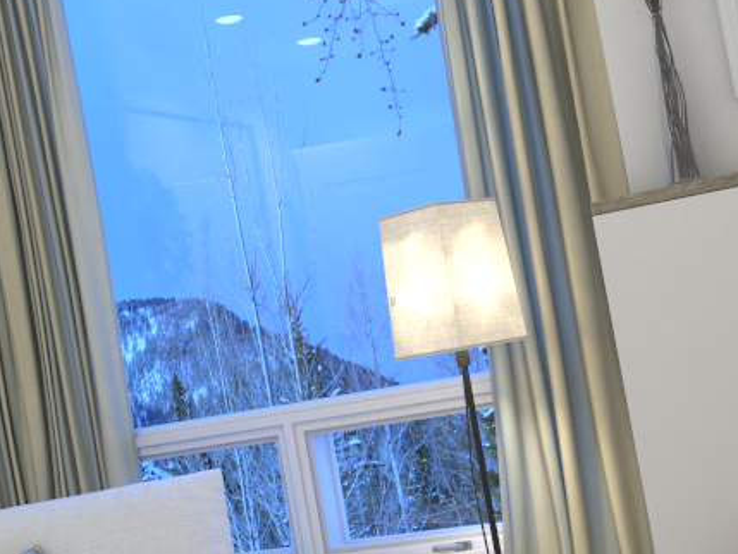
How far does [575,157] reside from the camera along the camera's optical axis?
11.6 feet

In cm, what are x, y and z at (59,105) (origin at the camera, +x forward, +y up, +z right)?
(412, 47, -84)

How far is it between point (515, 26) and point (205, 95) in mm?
924

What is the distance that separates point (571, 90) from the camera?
11.4 feet

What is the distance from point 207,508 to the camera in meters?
3.57

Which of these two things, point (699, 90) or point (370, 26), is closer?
point (699, 90)

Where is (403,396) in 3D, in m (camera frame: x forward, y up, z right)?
(3.78, -0.30, 0.08)

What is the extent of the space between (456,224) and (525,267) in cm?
37

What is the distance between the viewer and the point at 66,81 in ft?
13.5

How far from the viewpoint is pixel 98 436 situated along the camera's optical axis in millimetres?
4090

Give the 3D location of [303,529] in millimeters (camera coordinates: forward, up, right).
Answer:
(3895, -643, -167)

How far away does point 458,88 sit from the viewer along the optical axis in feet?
11.8

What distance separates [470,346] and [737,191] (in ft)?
2.11

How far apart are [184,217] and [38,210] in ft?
1.35

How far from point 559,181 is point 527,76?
28cm

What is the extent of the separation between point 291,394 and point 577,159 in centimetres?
101

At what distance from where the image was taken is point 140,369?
4172 millimetres

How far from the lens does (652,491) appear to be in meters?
3.04

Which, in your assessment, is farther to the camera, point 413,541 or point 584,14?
point 413,541

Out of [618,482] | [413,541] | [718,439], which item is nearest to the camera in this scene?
[718,439]

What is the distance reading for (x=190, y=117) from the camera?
4.09m

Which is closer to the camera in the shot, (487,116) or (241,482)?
(487,116)

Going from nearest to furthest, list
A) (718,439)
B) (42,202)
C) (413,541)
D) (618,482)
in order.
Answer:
1. (718,439)
2. (618,482)
3. (413,541)
4. (42,202)
